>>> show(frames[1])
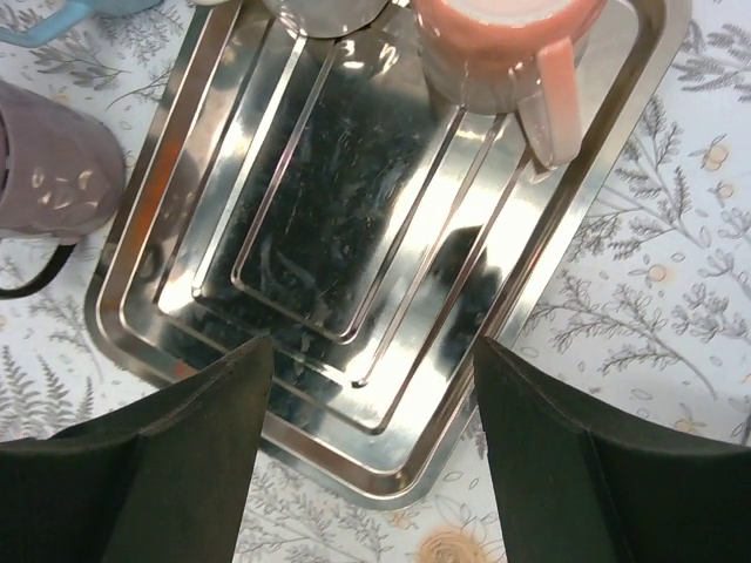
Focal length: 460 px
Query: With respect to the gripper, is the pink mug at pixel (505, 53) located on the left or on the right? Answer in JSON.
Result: {"value": "right"}
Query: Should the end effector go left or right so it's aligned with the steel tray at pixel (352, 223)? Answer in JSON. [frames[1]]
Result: {"value": "left"}
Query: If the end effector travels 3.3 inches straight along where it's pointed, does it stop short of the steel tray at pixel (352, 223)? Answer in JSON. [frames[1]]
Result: {"value": true}
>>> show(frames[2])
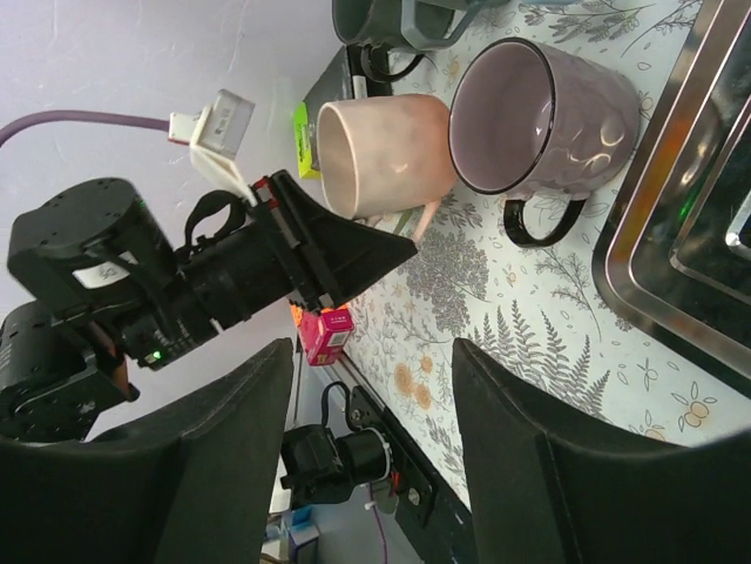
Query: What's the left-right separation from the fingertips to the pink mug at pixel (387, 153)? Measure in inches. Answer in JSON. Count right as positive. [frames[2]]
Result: {"right_in": 0.3}
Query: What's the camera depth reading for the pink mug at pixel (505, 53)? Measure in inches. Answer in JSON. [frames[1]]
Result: {"value_in": 7.2}
